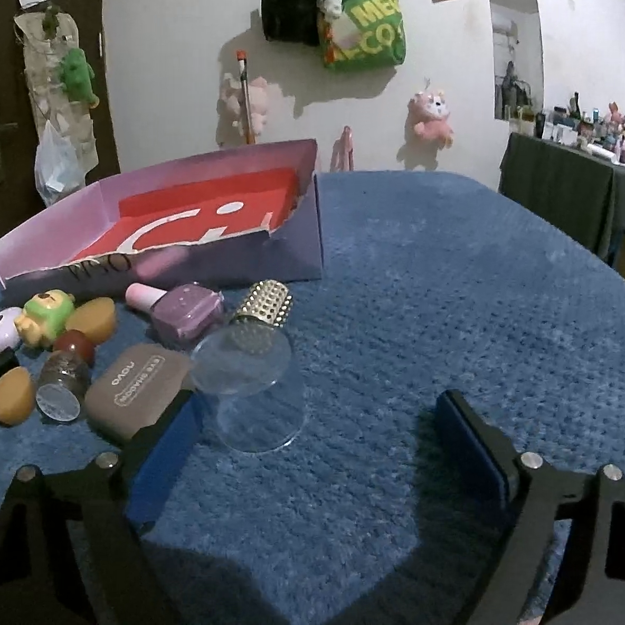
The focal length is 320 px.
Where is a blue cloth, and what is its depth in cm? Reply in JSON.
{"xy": [476, 309], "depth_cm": 16.7}
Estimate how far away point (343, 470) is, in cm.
10.0
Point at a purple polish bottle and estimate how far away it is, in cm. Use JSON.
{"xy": [188, 316], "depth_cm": 15.6}
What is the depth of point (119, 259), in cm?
18.1
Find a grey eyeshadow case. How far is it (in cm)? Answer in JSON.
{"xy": [135, 390], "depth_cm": 11.2}
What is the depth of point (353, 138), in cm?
122.0
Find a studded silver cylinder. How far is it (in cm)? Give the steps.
Position in the image: (262, 303)
Edge pixels: (245, 297), (290, 307)
Span in the image = sqrt((290 - 245)^2 + (307 - 297)^2) = 46 px
Actual span ≈ 2.3 cm
Distance = focal length * actual span / span in the image = 320 * 2.3 / 46 = 16.0 cm
